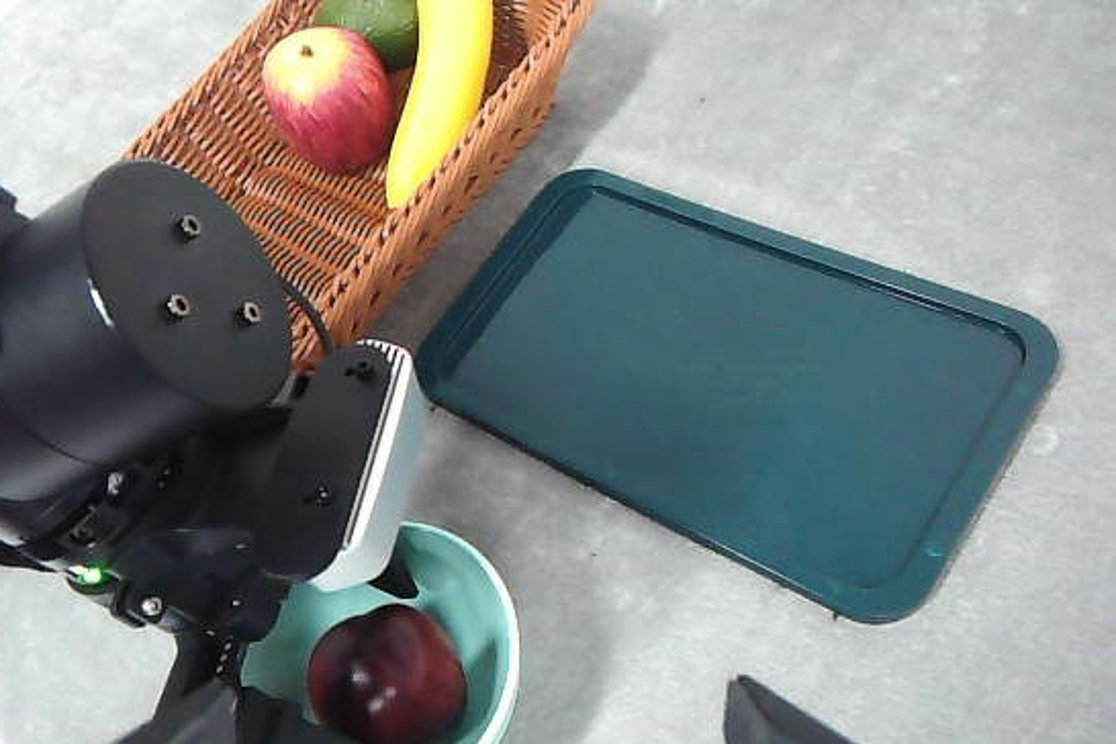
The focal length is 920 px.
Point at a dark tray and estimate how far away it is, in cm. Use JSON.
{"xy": [738, 377], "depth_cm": 43.5}
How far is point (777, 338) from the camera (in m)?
0.440
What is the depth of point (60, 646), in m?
0.462
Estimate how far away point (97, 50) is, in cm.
69.6
